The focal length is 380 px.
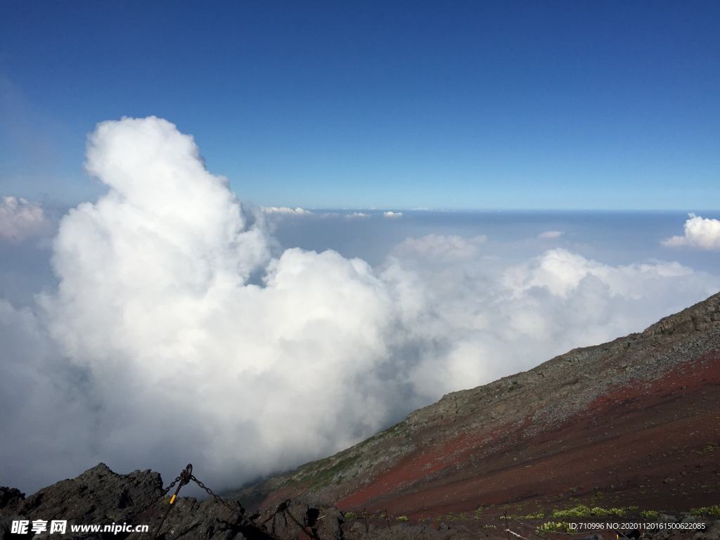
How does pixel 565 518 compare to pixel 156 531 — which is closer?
pixel 156 531

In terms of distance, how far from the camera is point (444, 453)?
46469 mm

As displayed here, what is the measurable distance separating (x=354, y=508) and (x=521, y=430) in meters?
19.7

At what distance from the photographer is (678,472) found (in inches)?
782

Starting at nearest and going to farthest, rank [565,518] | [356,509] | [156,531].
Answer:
[156,531] → [565,518] → [356,509]

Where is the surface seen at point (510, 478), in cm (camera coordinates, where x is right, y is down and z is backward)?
(1107, 1537, -2781)

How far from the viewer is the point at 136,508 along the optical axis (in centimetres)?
1908

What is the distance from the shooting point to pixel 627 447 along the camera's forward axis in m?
25.6

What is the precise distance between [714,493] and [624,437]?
1183cm

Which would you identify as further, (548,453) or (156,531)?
(548,453)

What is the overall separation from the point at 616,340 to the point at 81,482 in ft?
204

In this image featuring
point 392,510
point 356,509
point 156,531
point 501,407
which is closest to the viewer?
point 156,531

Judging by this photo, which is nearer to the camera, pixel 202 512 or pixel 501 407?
pixel 202 512

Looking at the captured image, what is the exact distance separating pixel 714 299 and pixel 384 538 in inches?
2014

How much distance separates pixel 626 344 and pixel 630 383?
1366 centimetres

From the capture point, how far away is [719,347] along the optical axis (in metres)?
36.2

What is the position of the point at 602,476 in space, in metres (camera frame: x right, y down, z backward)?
(14.69, 12.51, -22.88)

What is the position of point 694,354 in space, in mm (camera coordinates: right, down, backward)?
(33567, 8436, -37875)

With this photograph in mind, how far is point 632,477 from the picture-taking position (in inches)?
835

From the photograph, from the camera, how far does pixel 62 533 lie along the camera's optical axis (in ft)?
44.2

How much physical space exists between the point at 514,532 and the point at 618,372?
34.7m

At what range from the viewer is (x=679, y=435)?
24328 mm

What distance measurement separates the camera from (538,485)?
2477cm
